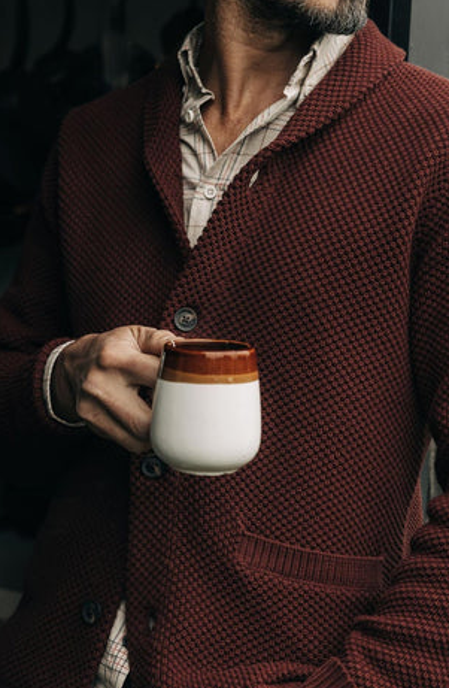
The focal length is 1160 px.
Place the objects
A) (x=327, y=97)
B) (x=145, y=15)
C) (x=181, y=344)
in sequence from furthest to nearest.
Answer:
(x=145, y=15), (x=327, y=97), (x=181, y=344)

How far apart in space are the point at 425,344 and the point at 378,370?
6 centimetres

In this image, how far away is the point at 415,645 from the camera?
116 cm

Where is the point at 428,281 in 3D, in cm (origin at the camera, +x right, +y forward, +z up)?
(22, 122, 7)

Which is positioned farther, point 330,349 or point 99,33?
point 99,33

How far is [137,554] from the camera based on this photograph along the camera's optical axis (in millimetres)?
1267

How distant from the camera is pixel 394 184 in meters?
1.24

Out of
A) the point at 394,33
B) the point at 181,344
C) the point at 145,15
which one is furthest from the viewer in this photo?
the point at 145,15

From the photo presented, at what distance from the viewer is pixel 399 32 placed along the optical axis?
5.08 ft

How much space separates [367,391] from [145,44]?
1547 mm

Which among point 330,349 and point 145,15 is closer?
point 330,349

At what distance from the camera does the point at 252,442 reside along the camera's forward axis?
3.45 ft

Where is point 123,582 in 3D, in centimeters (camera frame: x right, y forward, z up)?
(-11, 129, -26)

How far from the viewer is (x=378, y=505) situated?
1.28 metres

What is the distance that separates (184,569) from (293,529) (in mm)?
124

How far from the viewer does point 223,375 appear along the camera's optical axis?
1038 millimetres

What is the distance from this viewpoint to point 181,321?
50.0 inches

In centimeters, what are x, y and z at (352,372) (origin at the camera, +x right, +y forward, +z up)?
(14, 125, -3)

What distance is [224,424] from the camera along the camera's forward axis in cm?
103

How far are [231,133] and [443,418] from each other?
452 millimetres

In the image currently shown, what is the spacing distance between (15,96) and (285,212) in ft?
4.39

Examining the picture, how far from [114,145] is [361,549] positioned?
1.98 ft
